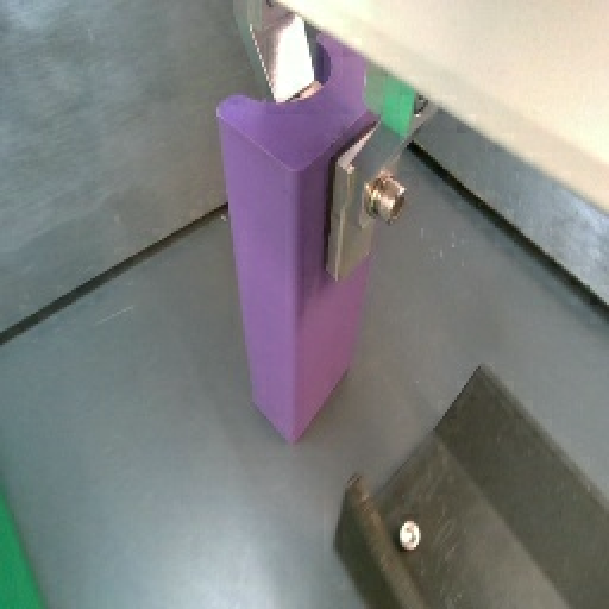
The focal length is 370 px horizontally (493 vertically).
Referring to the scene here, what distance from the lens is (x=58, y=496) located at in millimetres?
210

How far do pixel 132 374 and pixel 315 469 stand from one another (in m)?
0.129

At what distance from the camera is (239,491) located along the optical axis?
21.1 cm

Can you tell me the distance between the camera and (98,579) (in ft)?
0.624

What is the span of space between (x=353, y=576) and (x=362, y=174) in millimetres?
146

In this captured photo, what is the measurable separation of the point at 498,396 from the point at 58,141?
1.014 ft

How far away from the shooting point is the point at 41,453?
222mm

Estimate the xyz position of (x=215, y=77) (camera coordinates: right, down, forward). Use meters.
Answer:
(-0.067, -0.141, 0.303)

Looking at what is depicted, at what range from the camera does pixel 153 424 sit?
0.230 metres

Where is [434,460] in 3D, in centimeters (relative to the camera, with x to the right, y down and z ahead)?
(7.8, 6.5, 21.0)

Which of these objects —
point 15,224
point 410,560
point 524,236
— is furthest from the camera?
point 524,236

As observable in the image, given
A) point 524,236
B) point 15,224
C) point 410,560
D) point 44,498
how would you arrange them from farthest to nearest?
point 524,236
point 15,224
point 44,498
point 410,560

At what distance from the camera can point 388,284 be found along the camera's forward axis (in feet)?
0.922

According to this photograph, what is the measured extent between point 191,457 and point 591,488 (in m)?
0.206

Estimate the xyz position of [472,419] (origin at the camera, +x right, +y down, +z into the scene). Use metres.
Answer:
(0.097, 0.047, 0.206)

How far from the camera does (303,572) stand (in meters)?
0.191

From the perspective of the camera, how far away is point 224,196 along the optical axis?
0.315 m

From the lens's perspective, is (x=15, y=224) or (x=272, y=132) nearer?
(x=272, y=132)

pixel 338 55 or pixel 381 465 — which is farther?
pixel 381 465

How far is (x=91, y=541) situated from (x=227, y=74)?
0.268 metres

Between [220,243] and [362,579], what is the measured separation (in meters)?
0.209

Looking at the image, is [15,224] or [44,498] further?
[15,224]

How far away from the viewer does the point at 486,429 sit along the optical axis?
201 millimetres
